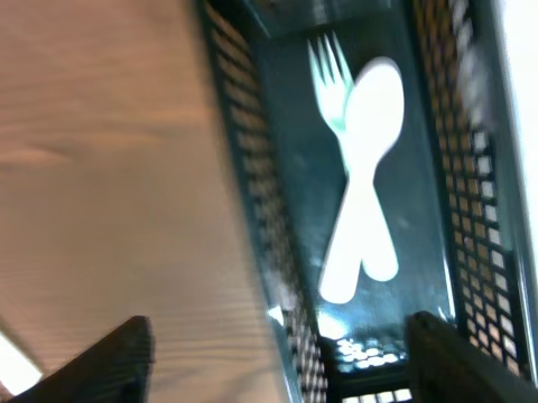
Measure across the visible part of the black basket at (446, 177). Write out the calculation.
Physical span ≈ 12.6 cm
Edge pixels: (246, 214), (517, 173)
Apparent span = √((517 - 246)² + (214 - 173)²) = 274 px
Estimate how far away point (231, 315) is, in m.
0.279
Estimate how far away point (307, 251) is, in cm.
26.0
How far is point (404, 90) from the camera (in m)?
0.240
